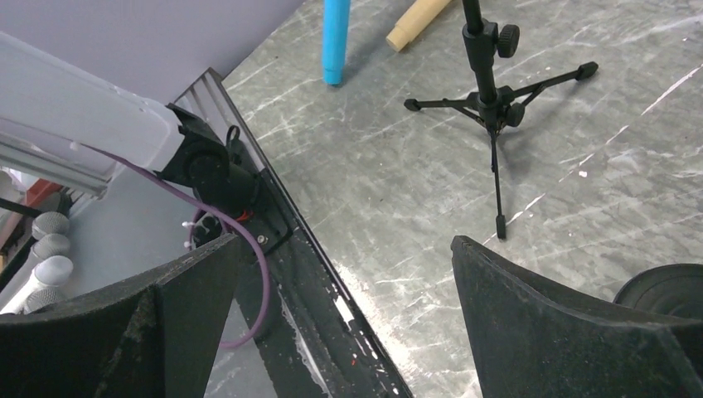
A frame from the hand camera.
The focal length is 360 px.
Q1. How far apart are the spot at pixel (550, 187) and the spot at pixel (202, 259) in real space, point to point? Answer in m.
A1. That's roughly 0.329 m.

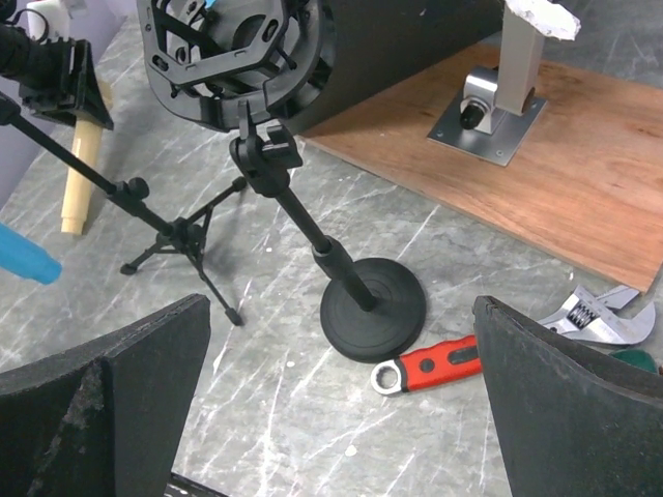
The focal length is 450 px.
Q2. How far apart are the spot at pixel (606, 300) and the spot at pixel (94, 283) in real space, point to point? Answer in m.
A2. That's roughly 0.605 m.

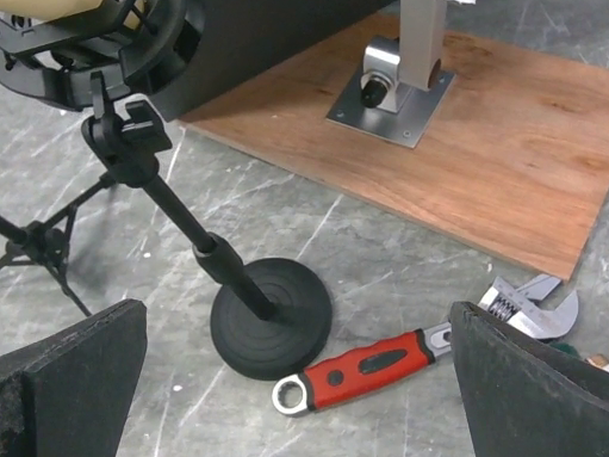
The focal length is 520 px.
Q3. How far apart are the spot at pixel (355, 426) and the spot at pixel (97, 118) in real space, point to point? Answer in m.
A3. That's roughly 0.298 m.

